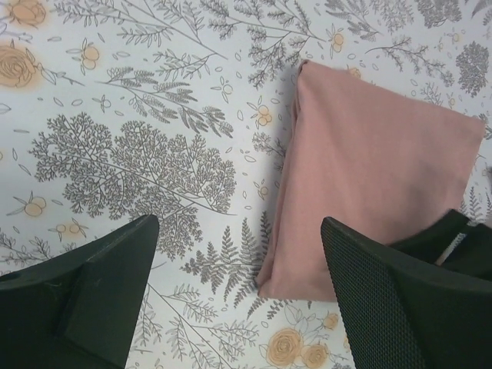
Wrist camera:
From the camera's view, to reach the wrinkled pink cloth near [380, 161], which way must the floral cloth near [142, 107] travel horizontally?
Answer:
right
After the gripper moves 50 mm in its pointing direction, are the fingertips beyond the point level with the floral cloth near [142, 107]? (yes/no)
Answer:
no
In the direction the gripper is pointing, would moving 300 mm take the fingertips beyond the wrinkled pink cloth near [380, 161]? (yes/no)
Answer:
yes
